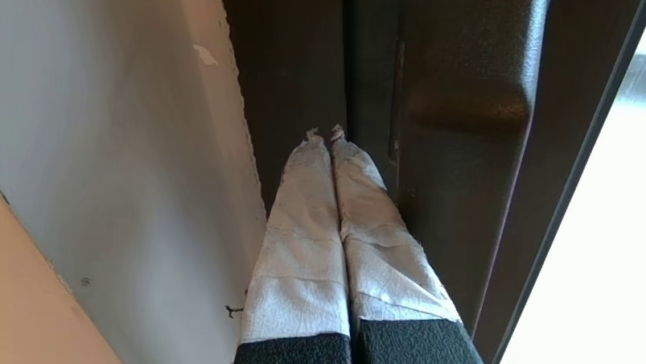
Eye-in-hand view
Less than 0.9 m between the lens and the spot at pixel (594, 320)? (yes/no)
no
How far is the spot at pixel (602, 330) from me, looking through this camera, in metres?
around 1.18 m
Is the spot at pixel (627, 243) out past 0.9 m from the camera? (yes/no)
yes
Checking: how far is the spot at pixel (602, 330) from the spot at pixel (627, 243), in metres?
around 0.26 m
Pick the farther one: the spot at pixel (603, 353) or the spot at pixel (611, 232).
the spot at pixel (611, 232)
If you stretched a string from the spot at pixel (603, 353) straight to the spot at pixel (594, 320), how long would it be, in metres?
around 0.08 m
Quick one: depth of the spot at pixel (628, 238), in metres?
around 1.33 m
Work out how far the spot at pixel (611, 232) is from the spot at pixel (558, 306). Give it in metres.
around 0.27 m
